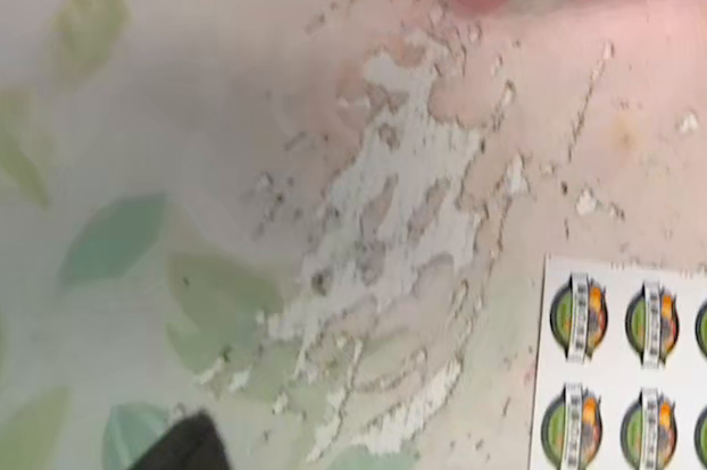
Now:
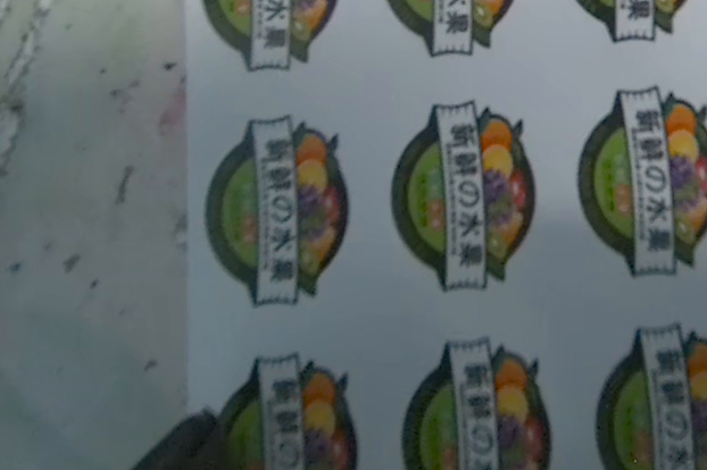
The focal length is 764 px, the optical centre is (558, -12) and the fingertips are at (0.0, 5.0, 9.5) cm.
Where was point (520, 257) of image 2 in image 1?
[669, 469]
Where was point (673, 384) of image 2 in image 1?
out of view
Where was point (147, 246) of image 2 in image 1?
[513, 441]
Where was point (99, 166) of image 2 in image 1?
[496, 396]
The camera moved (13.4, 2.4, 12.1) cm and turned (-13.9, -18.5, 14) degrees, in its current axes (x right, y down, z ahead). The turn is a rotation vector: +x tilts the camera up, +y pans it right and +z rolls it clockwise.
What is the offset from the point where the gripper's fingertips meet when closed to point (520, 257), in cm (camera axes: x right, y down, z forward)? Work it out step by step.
Same point in image 1: (669, 469)
Lens distortion: small
With the camera's turn undone = (669, 469) rotated by (13.9, 18.5, -14) degrees = (1010, 213)
Parallax in x = 1010 - 520 = 490 px
Pixels from centre = 1010 - 558 = 452 px
Depth = (focal length * move right - pixels from centre * move ahead) / parallax = (764 * 13.4 - 452 * 12.1) / 490 = (10237.6 - 5469.2) / 490 = 4768.4 / 490 = 9.7 cm
Right of the camera ~ -0.5 cm
Down from the camera ~ 3.2 cm
Offset = (right, down, depth) - fingertips = (-0.5, 3.2, 9.7) - (0.0, 5.0, 9.5) = (-0.5, -1.8, 0.2) cm
If I closed now, would that point be between the fingertips? maybe
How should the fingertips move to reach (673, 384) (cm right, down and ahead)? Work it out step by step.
Same point in image 1: out of view, so can't triangulate
Estimated depth ~ 9.8 cm
Right of the camera ~ 1.5 cm
Down from the camera ~ 4.7 cm
Offset = (right, down, depth) - fingertips = (1.5, 4.7, 9.8) - (0.0, 5.0, 9.5) = (1.5, -0.3, 0.3) cm
If I closed now, would that point be between the fingertips? yes
